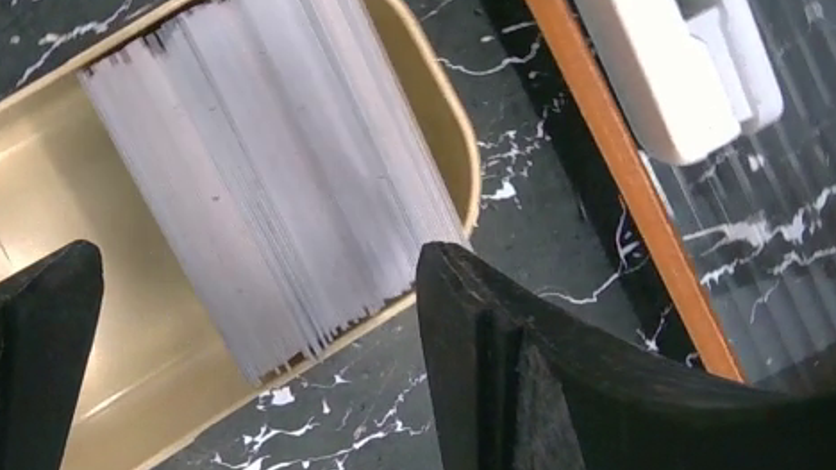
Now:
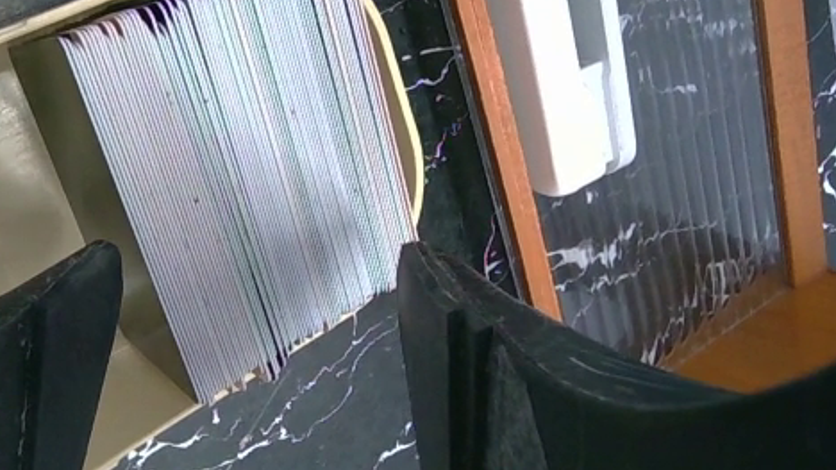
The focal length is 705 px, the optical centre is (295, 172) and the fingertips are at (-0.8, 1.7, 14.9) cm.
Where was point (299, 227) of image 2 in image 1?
[325, 215]
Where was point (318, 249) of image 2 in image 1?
[349, 235]
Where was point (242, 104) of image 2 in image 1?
[248, 107]
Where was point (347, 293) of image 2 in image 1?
[386, 278]
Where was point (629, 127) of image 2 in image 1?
[767, 77]
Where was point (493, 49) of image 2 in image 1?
[565, 15]
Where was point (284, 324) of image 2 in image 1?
[321, 309]
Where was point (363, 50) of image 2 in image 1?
[366, 42]
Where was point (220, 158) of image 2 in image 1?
[234, 158]
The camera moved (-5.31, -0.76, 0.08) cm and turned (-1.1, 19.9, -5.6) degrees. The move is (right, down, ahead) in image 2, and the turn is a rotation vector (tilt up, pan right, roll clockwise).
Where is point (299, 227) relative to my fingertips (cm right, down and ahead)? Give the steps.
Match in image 1: (325, 215)
Lens distortion: small
With the camera's turn undone = (325, 215) rotated by (1.1, -19.9, 5.6) degrees = (70, 193)
Disparity in x = 70 - 299 = -229 px
Pixels from centre = 70 - 295 = -225 px
Depth = (focal length * move right - pixels from centre * move ahead) / disparity = (705 * (-5.31) - (-225) * 0.08) / (-229) = (-3743.55 - (-18)) / (-229) = -3725.55 / (-229) = 16.3 cm
Right of the camera = (x - centre x) * depth / focal length = (299 - 295) * 16.3 / 705 = 0.1 cm
Down from the camera = (y - centre y) * depth / focal length = (227 - 172) * 16.3 / 705 = 1.3 cm
Offset = (right, down, depth) - fingertips = (0.1, 1.3, 16.3) - (-0.8, 1.7, 14.9) = (0.9, -0.4, 1.4) cm
Between the fingers? maybe
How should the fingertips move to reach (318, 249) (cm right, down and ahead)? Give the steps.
Match in image 1: (349, 235)
Lens distortion: small
With the camera's turn undone = (349, 235) rotated by (1.1, -19.9, 5.6) degrees = (94, 216)
Disparity in x = 94 - 318 = -224 px
Pixels from centre = 94 - 295 = -201 px
Depth = (focal length * move right - pixels from centre * move ahead) / disparity = (705 * (-5.31) - (-201) * 0.08) / (-224) = (-3743.55 - (-16.08)) / (-224) = -3727.47 / (-224) = 16.6 cm
Right of the camera = (x - centre x) * depth / focal length = (318 - 295) * 16.6 / 705 = 0.5 cm
Down from the camera = (y - centre y) * depth / focal length = (249 - 172) * 16.6 / 705 = 1.8 cm
Offset = (right, down, depth) - fingertips = (0.5, 1.8, 16.6) - (-0.8, 1.7, 14.9) = (1.3, 0.1, 1.7) cm
Between the fingers? maybe
